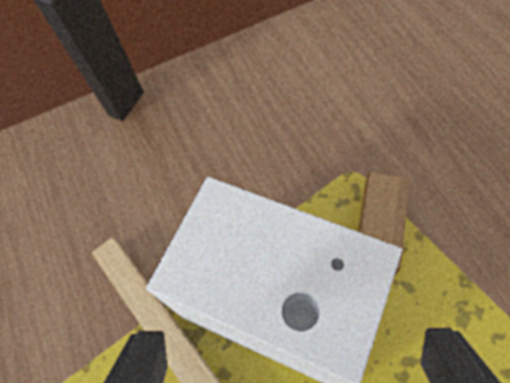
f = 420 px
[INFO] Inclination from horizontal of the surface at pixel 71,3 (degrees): 90
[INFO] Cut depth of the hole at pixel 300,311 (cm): 2
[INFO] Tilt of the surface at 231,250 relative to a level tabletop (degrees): 0
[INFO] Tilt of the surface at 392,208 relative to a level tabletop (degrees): 0
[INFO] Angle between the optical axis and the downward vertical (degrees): 27
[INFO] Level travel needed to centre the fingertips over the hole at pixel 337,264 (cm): 4
